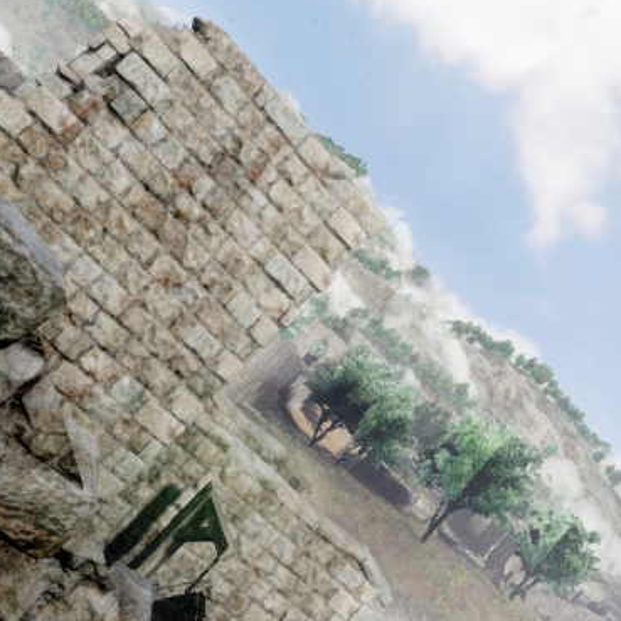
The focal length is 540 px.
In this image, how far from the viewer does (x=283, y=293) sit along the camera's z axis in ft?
28.6

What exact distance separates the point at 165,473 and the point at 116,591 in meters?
5.74

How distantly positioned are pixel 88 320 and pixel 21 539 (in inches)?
193

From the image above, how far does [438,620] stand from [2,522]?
43.6m

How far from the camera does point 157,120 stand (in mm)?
7803

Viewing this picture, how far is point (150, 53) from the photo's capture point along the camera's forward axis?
758 centimetres

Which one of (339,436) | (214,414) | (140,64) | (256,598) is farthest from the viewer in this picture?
(339,436)

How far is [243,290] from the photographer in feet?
28.0

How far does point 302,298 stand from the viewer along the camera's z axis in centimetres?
880

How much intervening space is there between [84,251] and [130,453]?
10.2ft

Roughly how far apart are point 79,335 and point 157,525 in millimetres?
3999

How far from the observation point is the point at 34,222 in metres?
7.60

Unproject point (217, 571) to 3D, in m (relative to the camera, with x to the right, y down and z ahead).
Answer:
(-1.68, 4.76, 10.34)

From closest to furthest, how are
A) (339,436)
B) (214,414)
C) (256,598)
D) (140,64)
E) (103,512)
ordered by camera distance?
(140,64), (103,512), (256,598), (214,414), (339,436)

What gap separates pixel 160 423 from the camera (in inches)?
333

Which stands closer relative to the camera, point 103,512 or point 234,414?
point 103,512

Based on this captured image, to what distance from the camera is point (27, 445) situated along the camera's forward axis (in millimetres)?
3404

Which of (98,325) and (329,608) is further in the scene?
(329,608)

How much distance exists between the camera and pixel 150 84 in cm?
764

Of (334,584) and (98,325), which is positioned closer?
(98,325)

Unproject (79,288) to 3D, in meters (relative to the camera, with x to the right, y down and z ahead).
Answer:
(-3.31, -0.34, 7.90)

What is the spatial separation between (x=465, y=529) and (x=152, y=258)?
8217 centimetres

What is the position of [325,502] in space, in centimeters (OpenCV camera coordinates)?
(122, 1436, 4181)
